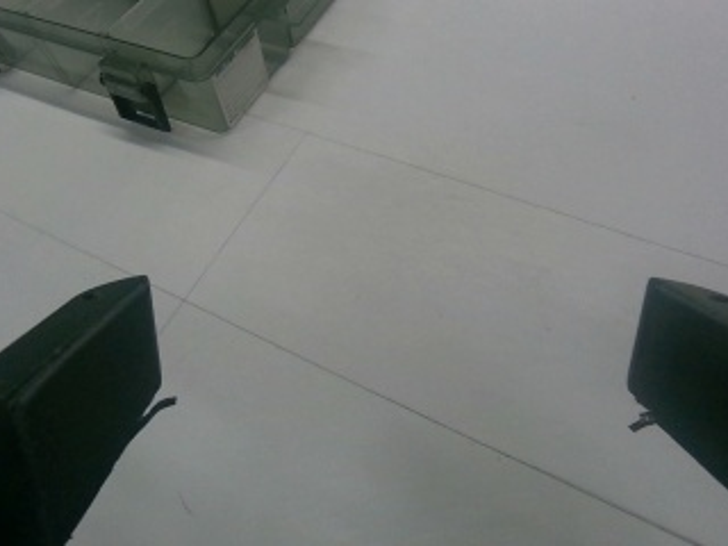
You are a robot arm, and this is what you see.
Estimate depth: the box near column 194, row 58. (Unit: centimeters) 19.1 cm.
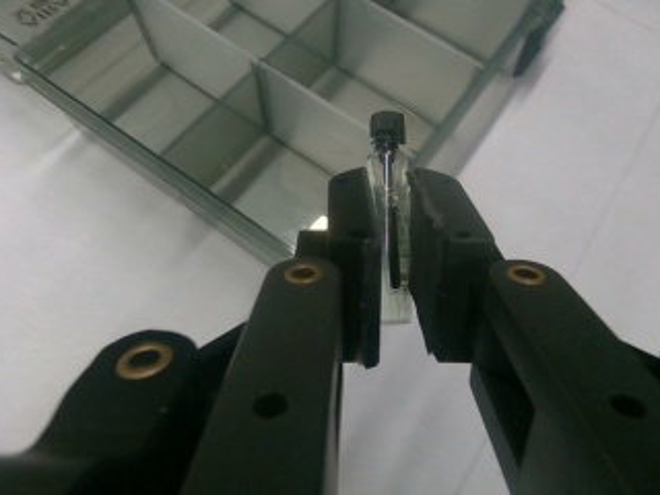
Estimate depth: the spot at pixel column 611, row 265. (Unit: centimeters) 17.6 cm.
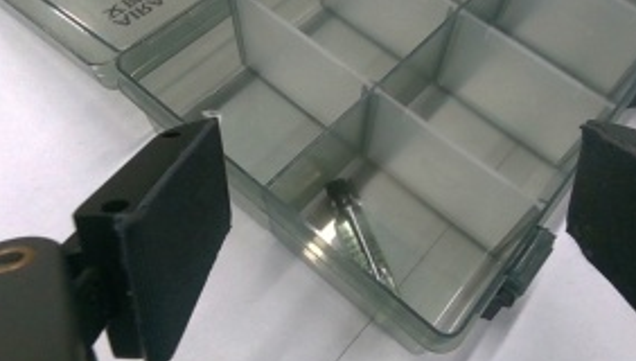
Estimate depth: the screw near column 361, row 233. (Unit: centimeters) 17.5 cm.
